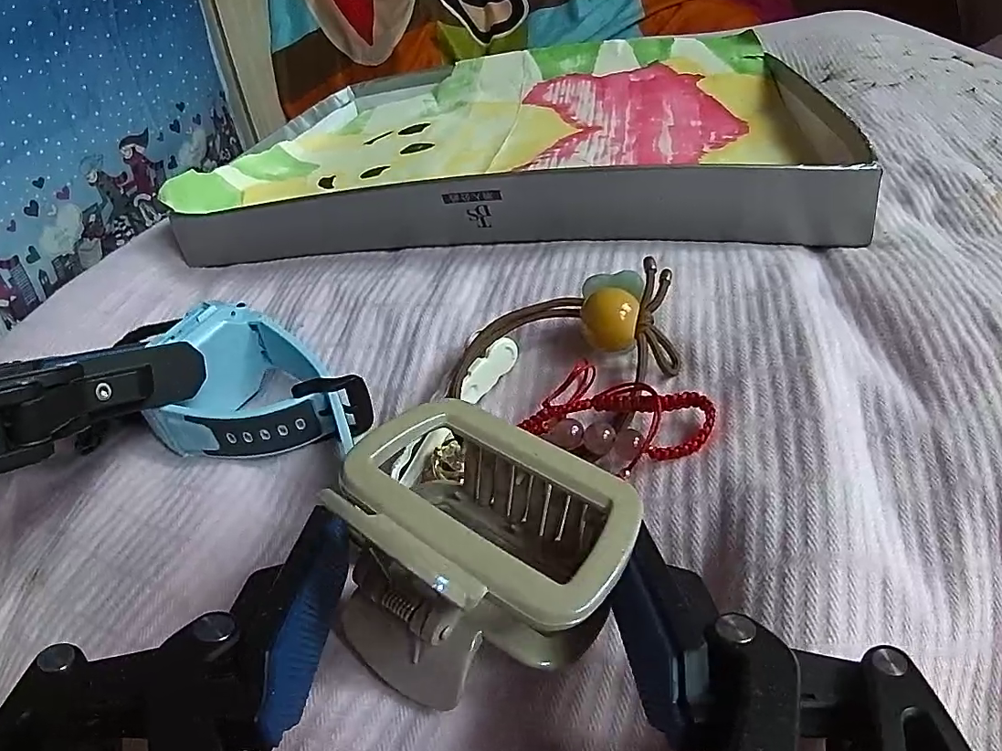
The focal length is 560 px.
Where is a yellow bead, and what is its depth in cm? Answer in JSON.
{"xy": [608, 314], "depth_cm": 14.9}
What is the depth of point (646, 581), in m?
0.086
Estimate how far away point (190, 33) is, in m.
0.935
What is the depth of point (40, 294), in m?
0.704
